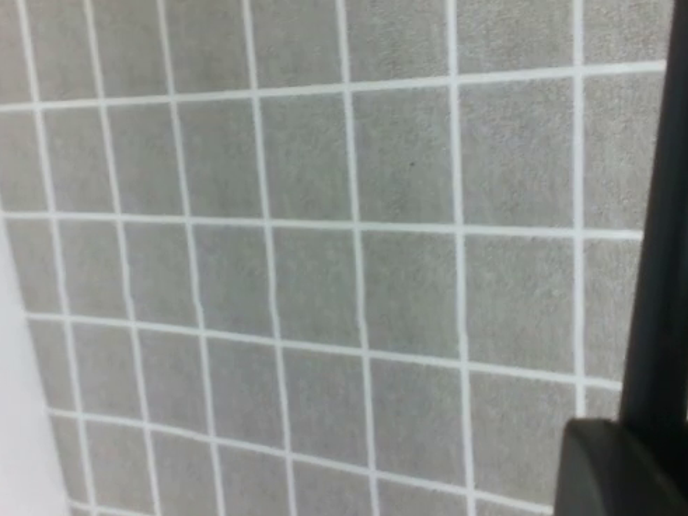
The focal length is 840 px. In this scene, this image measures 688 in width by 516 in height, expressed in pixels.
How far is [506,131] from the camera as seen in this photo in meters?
0.285

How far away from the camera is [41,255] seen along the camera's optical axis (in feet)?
1.341

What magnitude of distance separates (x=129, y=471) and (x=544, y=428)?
214 millimetres

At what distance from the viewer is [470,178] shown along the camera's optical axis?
29.5 centimetres

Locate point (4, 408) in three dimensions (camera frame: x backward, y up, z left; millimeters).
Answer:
(-408, -73, 165)

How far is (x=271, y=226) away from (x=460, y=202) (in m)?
0.082

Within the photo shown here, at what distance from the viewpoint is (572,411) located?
293 mm

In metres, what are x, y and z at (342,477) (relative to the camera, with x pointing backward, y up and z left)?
(-0.348, -0.090, 0.001)

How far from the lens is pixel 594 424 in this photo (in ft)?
0.365

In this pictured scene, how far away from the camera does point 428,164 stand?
0.302m

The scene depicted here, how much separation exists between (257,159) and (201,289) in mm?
66

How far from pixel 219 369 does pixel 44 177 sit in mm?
127

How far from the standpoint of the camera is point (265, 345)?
0.355 meters

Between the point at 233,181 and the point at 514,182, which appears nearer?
the point at 514,182

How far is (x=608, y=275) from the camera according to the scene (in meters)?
0.278

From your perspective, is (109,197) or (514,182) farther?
(109,197)

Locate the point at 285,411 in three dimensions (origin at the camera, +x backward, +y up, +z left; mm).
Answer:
(-356, -65, 25)

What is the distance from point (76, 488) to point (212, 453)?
0.099 meters

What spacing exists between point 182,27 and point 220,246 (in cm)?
9.0

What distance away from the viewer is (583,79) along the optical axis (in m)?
0.270
